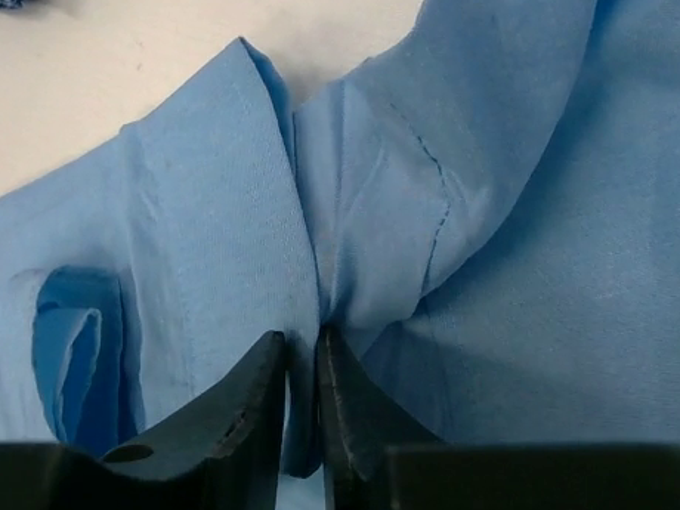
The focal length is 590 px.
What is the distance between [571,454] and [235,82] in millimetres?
150

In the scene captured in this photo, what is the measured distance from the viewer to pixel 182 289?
0.555 ft

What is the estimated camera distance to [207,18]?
17.7 centimetres

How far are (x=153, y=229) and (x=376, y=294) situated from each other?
0.081 metres

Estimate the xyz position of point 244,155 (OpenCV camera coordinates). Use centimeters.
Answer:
(-2.7, -2.7, 15.9)

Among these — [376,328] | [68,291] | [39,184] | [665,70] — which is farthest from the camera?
[39,184]

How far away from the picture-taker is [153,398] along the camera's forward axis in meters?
0.177

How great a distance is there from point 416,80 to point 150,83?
0.106 metres

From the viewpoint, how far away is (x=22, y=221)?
217 mm

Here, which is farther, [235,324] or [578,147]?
[235,324]

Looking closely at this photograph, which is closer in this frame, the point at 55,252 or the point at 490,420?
the point at 490,420

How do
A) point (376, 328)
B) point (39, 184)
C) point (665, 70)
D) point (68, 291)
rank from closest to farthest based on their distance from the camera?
point (665, 70), point (376, 328), point (68, 291), point (39, 184)

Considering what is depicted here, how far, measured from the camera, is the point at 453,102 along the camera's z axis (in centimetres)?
12.3

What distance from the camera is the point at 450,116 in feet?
0.406

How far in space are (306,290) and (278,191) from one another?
2.8cm

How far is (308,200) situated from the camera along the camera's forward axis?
0.149 metres

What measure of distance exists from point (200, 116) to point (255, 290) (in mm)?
56

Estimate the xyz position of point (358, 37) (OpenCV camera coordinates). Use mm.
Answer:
(4, -56, 150)

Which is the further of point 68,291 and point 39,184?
point 39,184

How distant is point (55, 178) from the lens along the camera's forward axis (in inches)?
8.34

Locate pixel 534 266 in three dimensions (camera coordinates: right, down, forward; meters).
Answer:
(0.042, 0.003, 0.127)

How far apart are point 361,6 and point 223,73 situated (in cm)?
4.4

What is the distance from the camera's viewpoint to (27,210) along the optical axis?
0.217m
